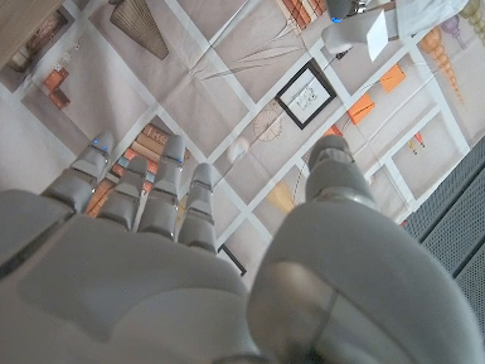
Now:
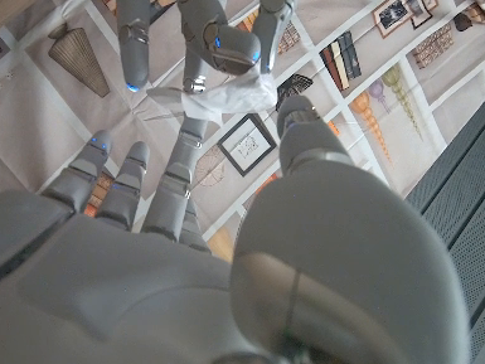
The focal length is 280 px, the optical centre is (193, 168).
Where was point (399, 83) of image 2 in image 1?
[479, 13]
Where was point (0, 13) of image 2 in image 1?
out of view
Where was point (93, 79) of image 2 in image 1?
[152, 42]
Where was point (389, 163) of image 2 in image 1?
[462, 105]
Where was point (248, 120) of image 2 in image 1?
[307, 70]
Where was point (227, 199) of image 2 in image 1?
[285, 153]
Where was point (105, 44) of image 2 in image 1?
[161, 4]
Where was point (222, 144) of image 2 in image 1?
[280, 97]
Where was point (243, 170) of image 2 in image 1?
[302, 123]
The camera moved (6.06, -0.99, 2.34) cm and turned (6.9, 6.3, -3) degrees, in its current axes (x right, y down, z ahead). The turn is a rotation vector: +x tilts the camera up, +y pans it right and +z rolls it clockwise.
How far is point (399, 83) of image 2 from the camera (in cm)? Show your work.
In image 1: (479, 13)
Lens distortion: small, but non-square pixels can throw off triangulation
Estimated depth ≈ 71.2 cm
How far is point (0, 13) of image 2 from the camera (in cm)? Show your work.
In image 1: out of view, so can't triangulate
Estimated depth ≈ 43.8 cm
